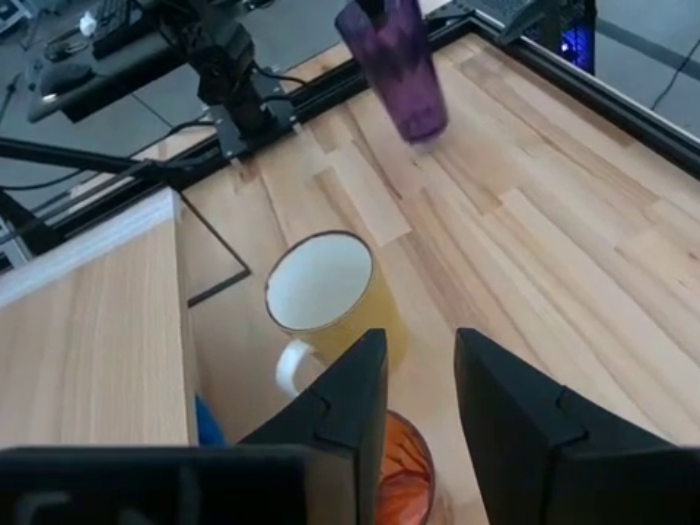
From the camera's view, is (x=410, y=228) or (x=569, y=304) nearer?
(x=569, y=304)

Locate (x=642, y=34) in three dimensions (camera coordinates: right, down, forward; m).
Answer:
(1.250, -0.976, 1.915)

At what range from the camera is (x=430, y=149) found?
1.962ft

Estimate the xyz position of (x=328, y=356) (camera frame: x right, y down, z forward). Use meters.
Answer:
(-0.016, 0.073, 0.368)

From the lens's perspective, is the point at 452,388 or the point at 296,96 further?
the point at 296,96

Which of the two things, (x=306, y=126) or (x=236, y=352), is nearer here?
(x=236, y=352)

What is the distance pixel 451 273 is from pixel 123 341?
295 millimetres

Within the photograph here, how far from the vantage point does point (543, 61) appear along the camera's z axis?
603 millimetres

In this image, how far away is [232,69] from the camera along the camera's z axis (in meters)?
0.65

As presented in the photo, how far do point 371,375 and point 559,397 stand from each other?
3.0 cm

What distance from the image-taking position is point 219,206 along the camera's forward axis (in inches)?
27.19

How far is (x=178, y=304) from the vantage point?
1.191ft

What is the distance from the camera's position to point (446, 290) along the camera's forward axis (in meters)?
0.46

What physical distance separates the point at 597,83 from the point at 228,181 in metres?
0.52

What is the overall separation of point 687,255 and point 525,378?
41.0cm

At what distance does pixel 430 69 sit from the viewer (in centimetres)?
52.5

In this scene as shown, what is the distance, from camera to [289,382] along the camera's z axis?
1.137ft
